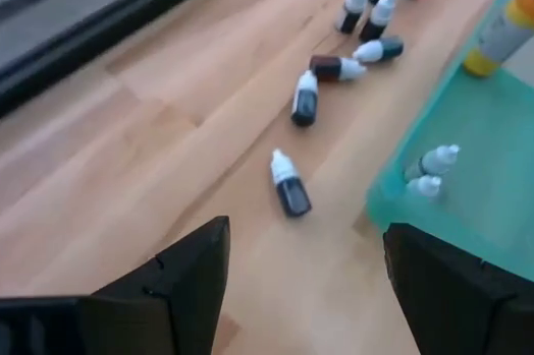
quick one: does the white-capped bottle @ 433,165 move right or left to get to the yellow bottle @ 533,8?
Right.
Judging by the image, which way, down or up, should the yellow bottle @ 533,8 go to reach the white-capped bottle @ 433,165?
Down.
Would going 5 centimetres forward leave the gripper's fingertips short of the white-capped bottle @ 433,165? Return a boolean.
True
